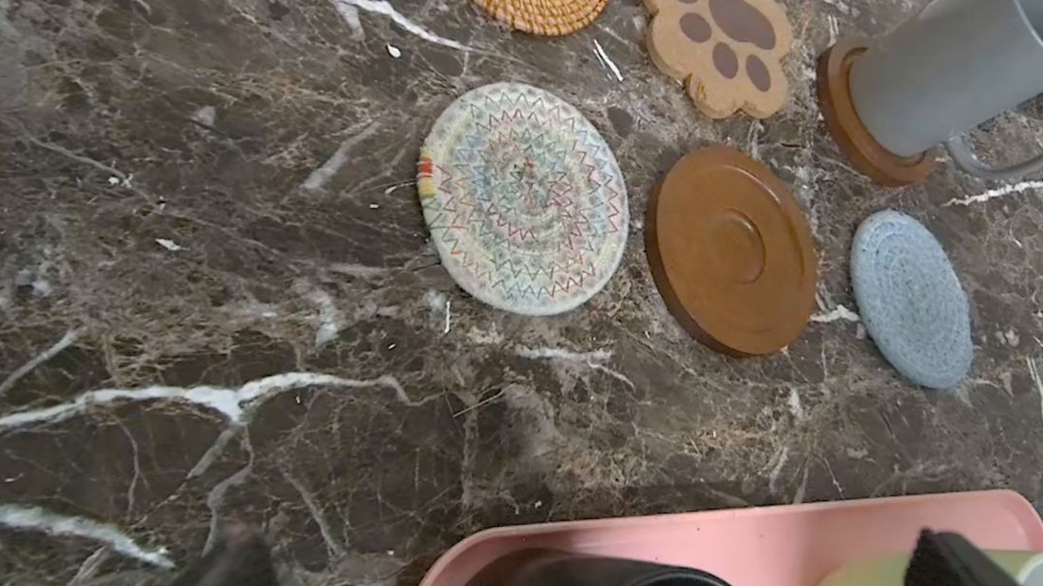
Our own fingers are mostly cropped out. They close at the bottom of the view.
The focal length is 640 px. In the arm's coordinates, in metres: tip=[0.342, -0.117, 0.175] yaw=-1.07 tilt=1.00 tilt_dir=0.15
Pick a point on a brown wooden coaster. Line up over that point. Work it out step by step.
Brown wooden coaster: pixel (732, 252)
Where the gripper would land: (364, 554)
Error right in the picture ≈ 0.170 m
Error up in the picture ≈ 0.134 m
Picture right, in the arm's axes = (cos(yaw), sin(yaw)) = (cos(-1.07), sin(-1.07)) = (0.480, -0.877)
Picture up, in the arm's axes = (-sin(yaw), cos(yaw)) = (0.877, 0.480)
Move = error right × picture right + error up × picture up = 0.170 × (0.480, -0.877) + 0.134 × (0.877, 0.480) = (0.199, -0.085) m
New position = tip + move = (0.342, -0.117) + (0.199, -0.085) = (0.541, -0.202) m
Length of the move = √(0.199² + (-0.085)²) = 0.216 m
Lined up already (within 0.02 m)? 0.216 ≥ 0.02, so no
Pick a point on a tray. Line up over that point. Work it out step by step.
Tray: pixel (770, 551)
Where the gripper would land: (364, 554)
Error right in the picture ≈ 0.183 m
Error up in the picture ≈ -0.001 m
Picture right, in the arm's axes = (cos(yaw), sin(yaw)) = (cos(-1.07), sin(-1.07)) = (0.480, -0.877)
Picture up, in the arm's axes = (-sin(yaw), cos(yaw)) = (0.877, 0.480)
Move = error right × picture right + error up × picture up = 0.183 × (0.480, -0.877) + (-0.001) × (0.877, 0.480) = (0.087, -0.161) m
New position = tip + move = (0.342, -0.117) + (0.087, -0.161) = (0.429, -0.278) m
Length of the move = √(0.087² + (-0.161)²) = 0.183 m
Lined up already (within 0.02 m)? 0.183 ≥ 0.02, so no
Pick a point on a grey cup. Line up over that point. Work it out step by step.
Grey cup: pixel (999, 42)
Where the gripper would land: (364, 554)
Error right in the picture ≈ 0.289 m
Error up in the picture ≈ 0.239 m
Picture right, in the arm's axes = (cos(yaw), sin(yaw)) = (cos(-1.07), sin(-1.07)) = (0.480, -0.877)
Picture up, in the arm's axes = (-sin(yaw), cos(yaw)) = (0.877, 0.480)
Move = error right × picture right + error up × picture up = 0.289 × (0.480, -0.877) + 0.239 × (0.877, 0.480) = (0.348, -0.139) m
New position = tip + move = (0.342, -0.117) + (0.348, -0.139) = (0.690, -0.256) m
Length of the move = √(0.348² + (-0.139)²) = 0.375 m
Lined up already (within 0.02 m)? 0.375 ≥ 0.02, so no
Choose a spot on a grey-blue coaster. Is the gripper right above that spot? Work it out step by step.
Grey-blue coaster: pixel (904, 281)
Where the gripper would land: (364, 554)
Error right in the picture ≈ 0.310 m
Error up in the picture ≈ 0.142 m
Picture right, in the arm's axes = (cos(yaw), sin(yaw)) = (cos(-1.07), sin(-1.07)) = (0.480, -0.877)
Picture up, in the arm's axes = (-sin(yaw), cos(yaw)) = (0.877, 0.480)
Move = error right × picture right + error up × picture up = 0.310 × (0.480, -0.877) + 0.142 × (0.877, 0.480) = (0.273, -0.204) m
New position = tip + move = (0.342, -0.117) + (0.273, -0.204) = (0.615, -0.321) m
Length of the move = √(0.273² + (-0.204)²) = 0.341 m
Lined up (within 0.02 m)? 0.341 ≥ 0.02, so no
